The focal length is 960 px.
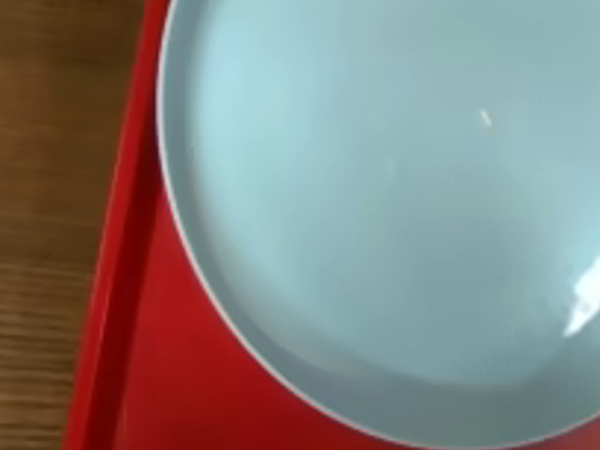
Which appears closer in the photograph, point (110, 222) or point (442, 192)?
point (110, 222)

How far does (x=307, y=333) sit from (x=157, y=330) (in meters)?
0.041

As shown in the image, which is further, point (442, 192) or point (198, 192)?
point (442, 192)

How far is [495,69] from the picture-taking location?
0.933 feet

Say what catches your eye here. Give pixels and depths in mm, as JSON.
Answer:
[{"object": "pale-blue plate", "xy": [457, 101], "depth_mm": 280}]

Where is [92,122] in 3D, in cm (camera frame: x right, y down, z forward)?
(-5.5, -2.7, 25.0)

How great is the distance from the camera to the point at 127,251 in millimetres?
244

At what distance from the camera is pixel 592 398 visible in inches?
11.30

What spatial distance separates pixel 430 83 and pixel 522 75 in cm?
3.0

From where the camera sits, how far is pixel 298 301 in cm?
26.5

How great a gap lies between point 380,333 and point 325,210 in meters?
0.039

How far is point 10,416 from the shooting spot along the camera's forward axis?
0.245 meters

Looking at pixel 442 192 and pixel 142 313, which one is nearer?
pixel 142 313

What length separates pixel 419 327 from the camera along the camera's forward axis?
27.8 centimetres

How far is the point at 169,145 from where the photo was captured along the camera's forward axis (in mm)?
240

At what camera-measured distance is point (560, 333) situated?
0.293 m

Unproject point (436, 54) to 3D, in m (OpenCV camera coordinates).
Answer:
(0.039, -0.049, 0.278)

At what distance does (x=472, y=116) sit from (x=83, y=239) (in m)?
0.117
